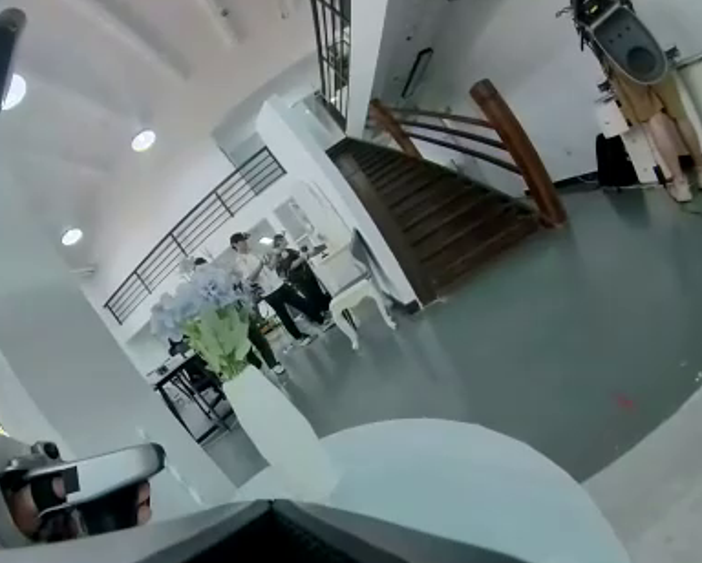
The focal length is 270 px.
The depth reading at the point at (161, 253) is 4.74 metres.
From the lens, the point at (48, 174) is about 2.96 metres away.
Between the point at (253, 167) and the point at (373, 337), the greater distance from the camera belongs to the point at (253, 167).
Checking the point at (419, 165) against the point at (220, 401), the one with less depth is the point at (220, 401).
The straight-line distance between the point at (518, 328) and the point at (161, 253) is 5.68 metres.
